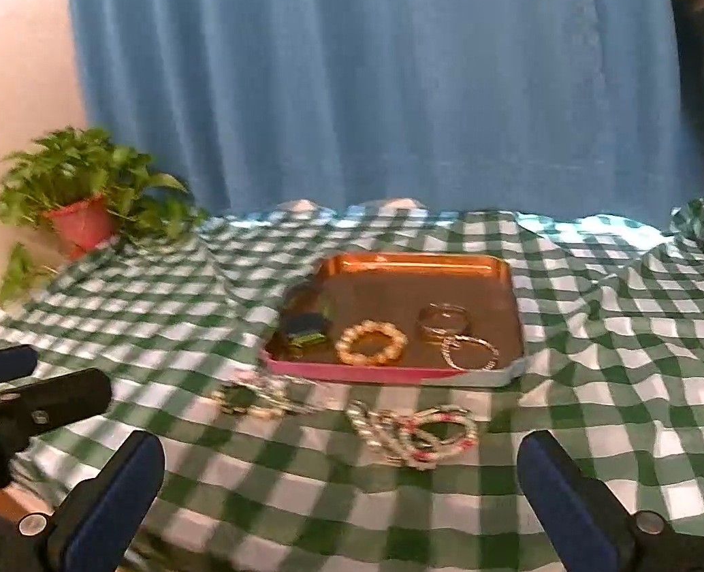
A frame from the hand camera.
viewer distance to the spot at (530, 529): 208 millimeters
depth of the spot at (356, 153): 747 millimeters
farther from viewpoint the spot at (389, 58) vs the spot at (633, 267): the spot at (389, 58)
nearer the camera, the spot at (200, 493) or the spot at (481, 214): the spot at (200, 493)
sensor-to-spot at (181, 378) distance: 381 millimeters
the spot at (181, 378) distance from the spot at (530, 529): 332 millimeters
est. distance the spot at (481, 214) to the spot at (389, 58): 318 millimeters
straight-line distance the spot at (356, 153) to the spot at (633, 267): 508 millimeters
